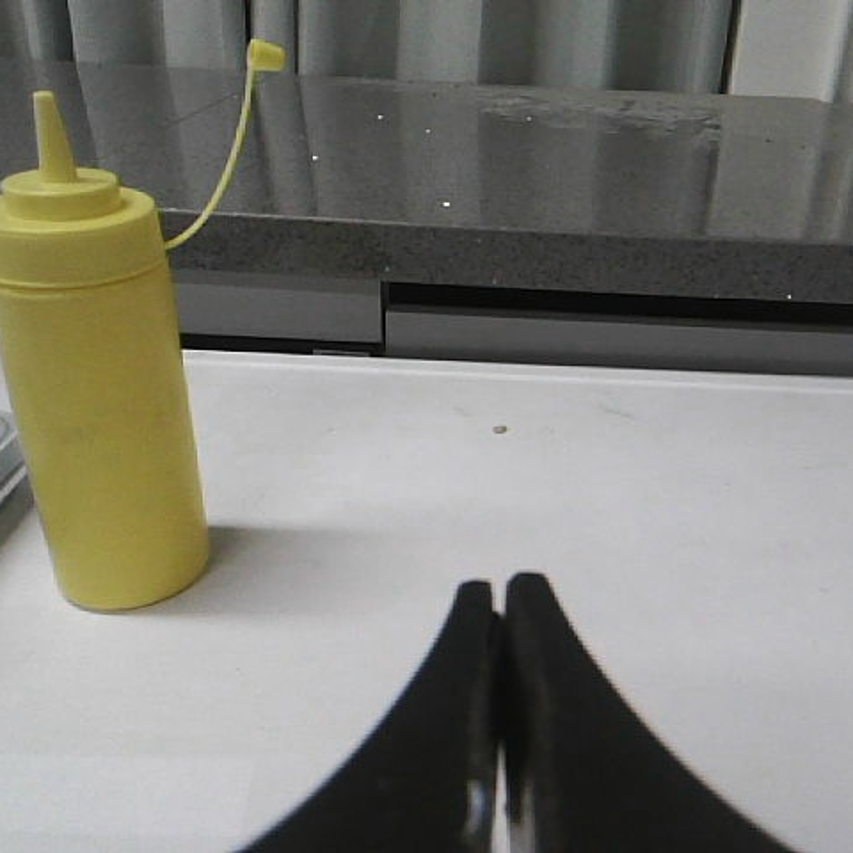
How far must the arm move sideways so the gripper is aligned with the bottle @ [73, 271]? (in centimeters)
Left 14.6cm.
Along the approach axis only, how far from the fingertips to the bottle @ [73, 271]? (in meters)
0.190m.
